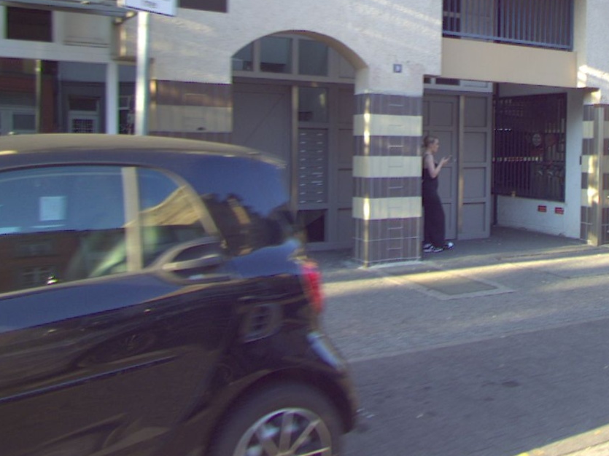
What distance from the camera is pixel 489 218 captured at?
36.7ft

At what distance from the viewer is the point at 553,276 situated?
8.08 meters

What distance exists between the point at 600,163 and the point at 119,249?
9.04 metres

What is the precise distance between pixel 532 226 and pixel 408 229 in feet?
13.4

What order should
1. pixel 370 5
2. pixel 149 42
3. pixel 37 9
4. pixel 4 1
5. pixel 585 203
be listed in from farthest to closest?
pixel 585 203 → pixel 370 5 → pixel 149 42 → pixel 37 9 → pixel 4 1

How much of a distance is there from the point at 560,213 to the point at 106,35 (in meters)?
7.50

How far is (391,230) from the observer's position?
347 inches

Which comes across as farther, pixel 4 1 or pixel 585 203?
pixel 585 203

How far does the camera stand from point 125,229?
290 cm

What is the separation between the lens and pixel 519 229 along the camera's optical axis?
12039 millimetres

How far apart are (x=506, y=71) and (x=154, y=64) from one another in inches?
190

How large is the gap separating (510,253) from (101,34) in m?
5.66

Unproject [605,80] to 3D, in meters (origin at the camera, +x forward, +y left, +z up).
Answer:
(10.19, -4.48, 2.10)

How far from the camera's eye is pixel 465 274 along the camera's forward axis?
8303 mm

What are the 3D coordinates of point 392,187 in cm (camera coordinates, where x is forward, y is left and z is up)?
(878, -108, 48)

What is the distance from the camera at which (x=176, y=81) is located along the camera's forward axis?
7494mm

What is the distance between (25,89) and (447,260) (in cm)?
648

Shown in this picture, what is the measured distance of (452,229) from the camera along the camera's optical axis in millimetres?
10996

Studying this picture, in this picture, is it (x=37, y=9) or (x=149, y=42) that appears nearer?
(x=37, y=9)

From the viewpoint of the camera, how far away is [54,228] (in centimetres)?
260

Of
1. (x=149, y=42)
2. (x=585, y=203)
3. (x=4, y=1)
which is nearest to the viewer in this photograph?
(x=4, y=1)

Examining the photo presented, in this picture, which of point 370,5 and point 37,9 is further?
point 370,5

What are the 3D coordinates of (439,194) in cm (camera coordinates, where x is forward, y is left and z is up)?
(963, -184, 43)
